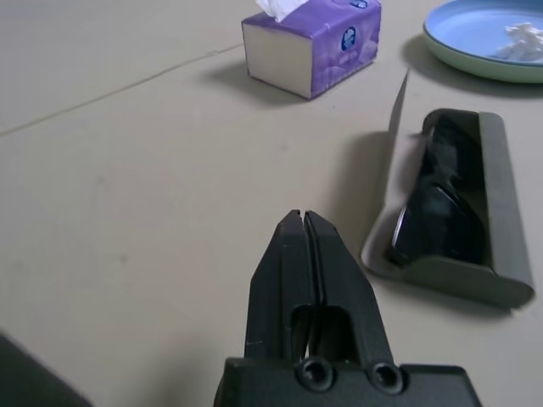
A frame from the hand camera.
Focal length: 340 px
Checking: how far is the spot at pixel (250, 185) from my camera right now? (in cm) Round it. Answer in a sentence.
The range from the camera to the spot at pixel (250, 185) is 26 cm.

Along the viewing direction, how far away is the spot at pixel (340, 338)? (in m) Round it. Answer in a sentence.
In camera coordinates, the spot at pixel (340, 338) has a depth of 0.08 m.

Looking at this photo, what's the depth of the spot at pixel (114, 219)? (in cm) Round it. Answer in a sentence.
The camera is separated from the spot at pixel (114, 219) by 24 cm.

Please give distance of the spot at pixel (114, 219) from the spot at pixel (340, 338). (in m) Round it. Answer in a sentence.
The actual distance between the spot at pixel (114, 219) and the spot at pixel (340, 338) is close to 0.21 m.

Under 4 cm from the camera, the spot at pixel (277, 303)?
No

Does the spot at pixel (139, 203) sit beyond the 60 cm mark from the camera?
No

